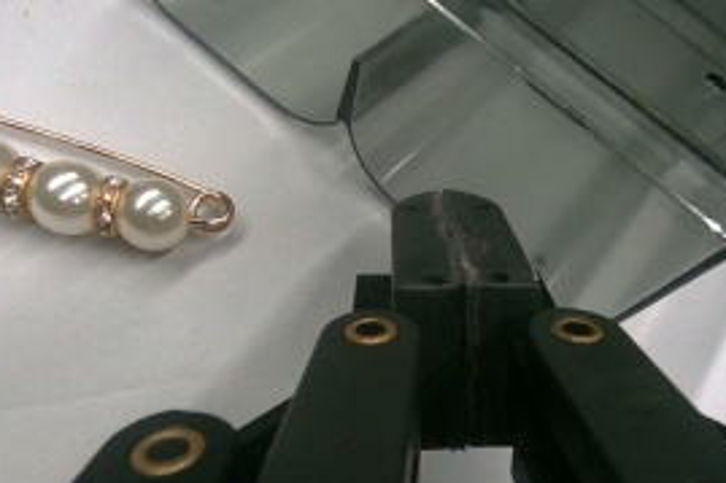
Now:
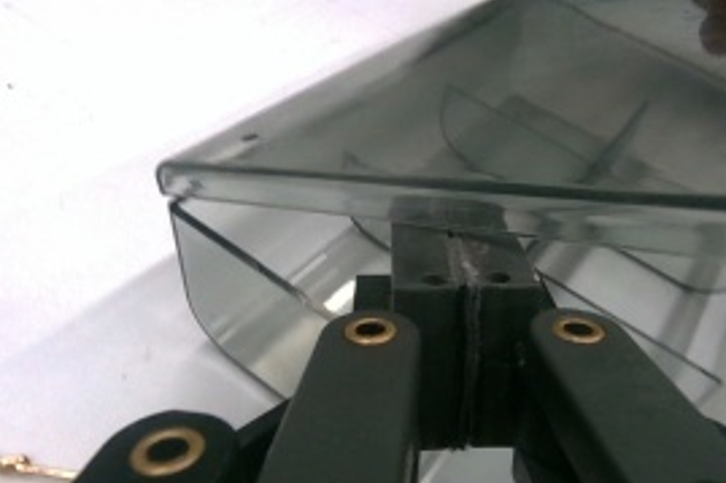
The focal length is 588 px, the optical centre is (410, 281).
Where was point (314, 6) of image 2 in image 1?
out of view
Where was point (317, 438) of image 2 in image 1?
on the gripper
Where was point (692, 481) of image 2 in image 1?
on the gripper
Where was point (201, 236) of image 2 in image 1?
out of view
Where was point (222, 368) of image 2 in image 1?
[160, 27]
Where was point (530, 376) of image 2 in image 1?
on the gripper
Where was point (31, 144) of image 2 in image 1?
out of view
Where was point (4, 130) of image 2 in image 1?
out of view
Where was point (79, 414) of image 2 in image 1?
out of view
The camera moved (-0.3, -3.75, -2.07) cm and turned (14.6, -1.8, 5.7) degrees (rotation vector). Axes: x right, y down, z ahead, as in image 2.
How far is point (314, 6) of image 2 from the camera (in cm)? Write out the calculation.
Match in image 1: out of view, so can't triangulate
Depth by eye ≈ 28.6 cm
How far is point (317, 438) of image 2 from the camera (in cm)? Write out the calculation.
Match in image 1: it moves with the camera, so can't triangulate
Depth by eye ≈ 5.8 cm
